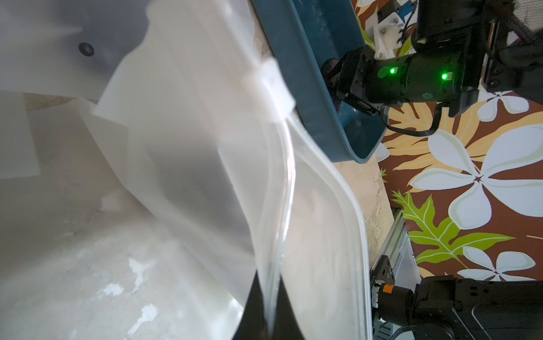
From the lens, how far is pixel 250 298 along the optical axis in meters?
0.07

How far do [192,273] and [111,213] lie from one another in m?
0.09

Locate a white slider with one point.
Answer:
(270, 85)

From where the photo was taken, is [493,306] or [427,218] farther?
[427,218]

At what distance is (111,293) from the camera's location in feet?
0.48

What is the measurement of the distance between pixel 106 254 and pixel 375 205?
1.733 feet

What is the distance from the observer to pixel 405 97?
239 mm

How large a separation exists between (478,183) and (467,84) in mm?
425

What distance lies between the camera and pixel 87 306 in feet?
0.45

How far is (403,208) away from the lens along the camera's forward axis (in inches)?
23.74

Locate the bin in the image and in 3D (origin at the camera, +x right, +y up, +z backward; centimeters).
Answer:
(311, 74), at (5.9, 12.3, -27.0)

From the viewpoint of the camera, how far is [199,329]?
18.2 cm

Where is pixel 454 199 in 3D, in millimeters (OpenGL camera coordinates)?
(492, -80, -504)

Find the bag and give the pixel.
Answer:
(206, 161)

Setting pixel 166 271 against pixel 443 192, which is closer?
pixel 166 271

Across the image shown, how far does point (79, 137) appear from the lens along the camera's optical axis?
0.15 meters

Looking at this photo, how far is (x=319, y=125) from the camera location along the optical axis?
30.3cm

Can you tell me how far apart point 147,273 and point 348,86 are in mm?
315

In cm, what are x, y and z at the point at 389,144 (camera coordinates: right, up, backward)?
(36.7, 6.4, -58.3)

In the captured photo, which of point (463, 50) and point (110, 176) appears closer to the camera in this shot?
point (110, 176)
